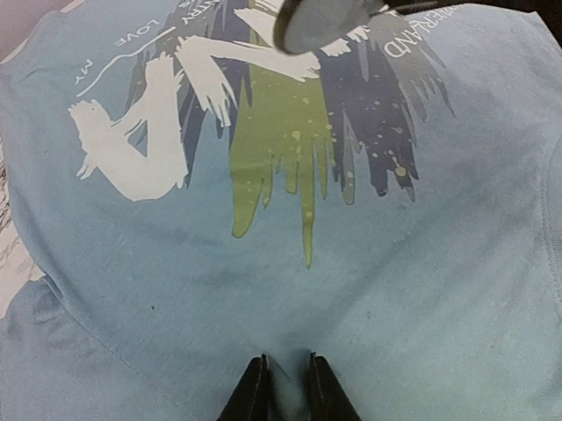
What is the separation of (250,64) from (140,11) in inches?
6.98

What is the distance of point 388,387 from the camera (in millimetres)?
88

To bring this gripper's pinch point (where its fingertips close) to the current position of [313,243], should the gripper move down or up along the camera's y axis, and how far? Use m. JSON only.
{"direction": "up", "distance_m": 0.043}

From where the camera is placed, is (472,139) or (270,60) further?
(270,60)

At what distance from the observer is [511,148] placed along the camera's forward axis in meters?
0.123

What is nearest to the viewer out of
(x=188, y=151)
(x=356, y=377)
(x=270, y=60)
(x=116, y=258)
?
(x=356, y=377)

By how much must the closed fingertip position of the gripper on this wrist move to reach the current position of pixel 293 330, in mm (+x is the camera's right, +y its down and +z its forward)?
(2, -13, 7)

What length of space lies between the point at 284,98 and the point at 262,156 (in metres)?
0.038

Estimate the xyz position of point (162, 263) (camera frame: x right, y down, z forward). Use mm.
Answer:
(-51, 19, 113)

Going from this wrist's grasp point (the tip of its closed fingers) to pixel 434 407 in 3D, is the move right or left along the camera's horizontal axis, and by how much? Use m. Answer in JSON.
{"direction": "right", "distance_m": 0.052}

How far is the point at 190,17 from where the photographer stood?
0.198 m

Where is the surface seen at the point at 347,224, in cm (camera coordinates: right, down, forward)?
(2.4, 0.3, 11.4)

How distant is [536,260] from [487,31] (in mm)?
194

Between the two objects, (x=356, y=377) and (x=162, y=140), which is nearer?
(x=356, y=377)

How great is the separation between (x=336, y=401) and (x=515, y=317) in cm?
8.4

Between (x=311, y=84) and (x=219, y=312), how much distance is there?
0.399 feet

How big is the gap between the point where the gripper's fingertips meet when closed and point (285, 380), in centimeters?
0.4

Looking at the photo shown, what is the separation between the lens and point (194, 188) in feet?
0.416

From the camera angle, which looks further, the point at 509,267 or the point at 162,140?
the point at 162,140

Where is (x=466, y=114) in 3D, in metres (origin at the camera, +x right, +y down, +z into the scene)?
(0.098, -0.055, 0.134)

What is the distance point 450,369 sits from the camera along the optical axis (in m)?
0.087

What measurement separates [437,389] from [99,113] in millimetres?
229

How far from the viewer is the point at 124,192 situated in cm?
12.9

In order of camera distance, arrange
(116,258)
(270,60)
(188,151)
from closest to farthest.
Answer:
(116,258) < (188,151) < (270,60)

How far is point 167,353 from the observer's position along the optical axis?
99 mm

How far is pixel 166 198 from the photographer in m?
0.126

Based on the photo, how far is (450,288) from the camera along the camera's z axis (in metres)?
0.100
